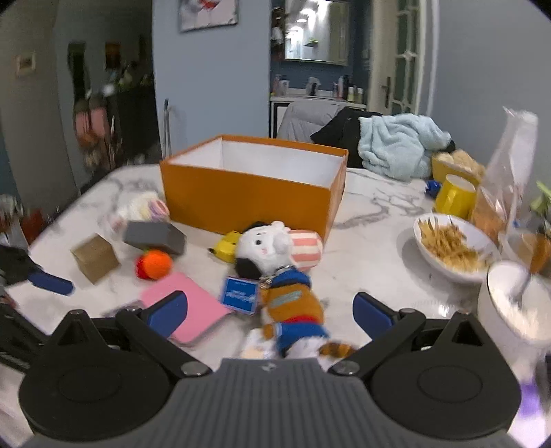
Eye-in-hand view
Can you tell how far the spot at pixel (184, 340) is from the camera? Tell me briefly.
Depth: 24.2cm.

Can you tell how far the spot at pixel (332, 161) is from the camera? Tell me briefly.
Depth: 50.2cm.

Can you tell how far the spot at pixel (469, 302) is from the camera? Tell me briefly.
Depth: 29.8cm.

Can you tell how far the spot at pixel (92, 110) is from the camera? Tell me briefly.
Depth: 211.6cm.

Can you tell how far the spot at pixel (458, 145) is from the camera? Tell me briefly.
Depth: 80.2cm.

